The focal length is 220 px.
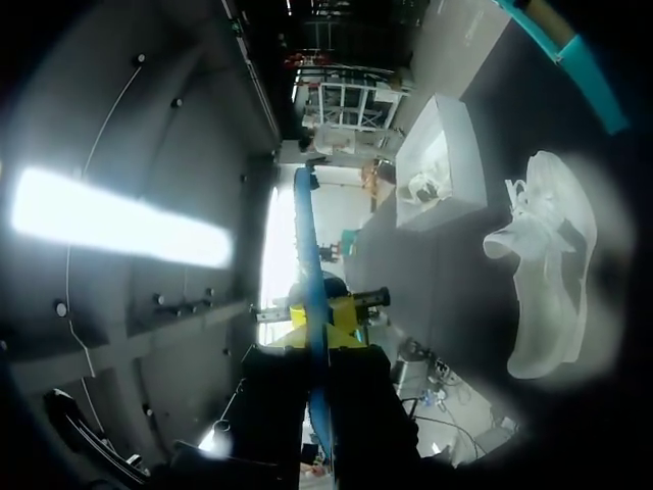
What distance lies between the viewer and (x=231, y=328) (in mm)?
4385

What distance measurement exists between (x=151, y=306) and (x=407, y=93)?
4705mm

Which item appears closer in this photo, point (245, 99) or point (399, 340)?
point (399, 340)

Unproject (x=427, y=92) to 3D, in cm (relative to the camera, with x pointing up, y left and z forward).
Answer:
(194.3, -135.5, 195.2)

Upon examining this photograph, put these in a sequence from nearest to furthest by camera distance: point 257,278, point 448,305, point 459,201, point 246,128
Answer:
point 459,201 < point 448,305 < point 246,128 < point 257,278

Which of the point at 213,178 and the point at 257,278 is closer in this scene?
the point at 213,178

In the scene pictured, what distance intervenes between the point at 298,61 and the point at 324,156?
2508 mm

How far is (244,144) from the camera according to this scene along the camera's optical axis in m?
4.008

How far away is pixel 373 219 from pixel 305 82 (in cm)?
249.4

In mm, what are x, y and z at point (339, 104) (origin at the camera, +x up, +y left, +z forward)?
(2723, -377, 3490)

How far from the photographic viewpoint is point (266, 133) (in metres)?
4.342

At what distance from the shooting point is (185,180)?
2597mm

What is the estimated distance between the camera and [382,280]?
1.240m

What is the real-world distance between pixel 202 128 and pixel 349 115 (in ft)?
8.917

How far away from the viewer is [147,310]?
204.1cm

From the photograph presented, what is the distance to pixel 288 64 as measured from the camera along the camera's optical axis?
233.6 cm

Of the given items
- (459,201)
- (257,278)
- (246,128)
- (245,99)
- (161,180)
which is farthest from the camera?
(257,278)

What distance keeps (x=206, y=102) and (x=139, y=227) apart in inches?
84.61

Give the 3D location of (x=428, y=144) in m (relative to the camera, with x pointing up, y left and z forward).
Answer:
(0.305, -0.324, 0.534)

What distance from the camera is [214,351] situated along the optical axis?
3.581m

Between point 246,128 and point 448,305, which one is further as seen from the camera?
point 246,128

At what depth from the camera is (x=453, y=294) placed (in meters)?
0.465

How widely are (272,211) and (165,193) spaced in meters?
2.668
